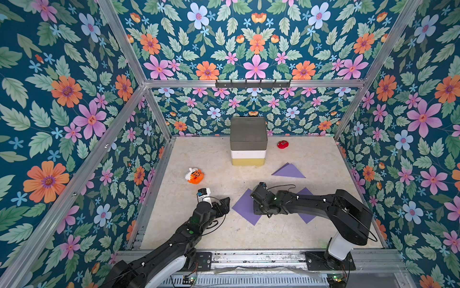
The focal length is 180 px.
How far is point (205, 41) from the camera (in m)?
0.80
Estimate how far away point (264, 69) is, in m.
0.91
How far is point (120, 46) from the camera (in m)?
0.79
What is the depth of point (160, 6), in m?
0.70
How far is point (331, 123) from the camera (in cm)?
118.3
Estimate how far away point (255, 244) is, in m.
0.80
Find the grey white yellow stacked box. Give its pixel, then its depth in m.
(249, 135), 1.189 m
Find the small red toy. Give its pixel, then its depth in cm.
(282, 145), 113.9 cm
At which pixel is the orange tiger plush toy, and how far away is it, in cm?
(194, 176), 96.4 cm
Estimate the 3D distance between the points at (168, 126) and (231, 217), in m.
0.76
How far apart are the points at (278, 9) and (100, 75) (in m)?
0.76
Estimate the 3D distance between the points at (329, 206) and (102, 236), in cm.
86.5
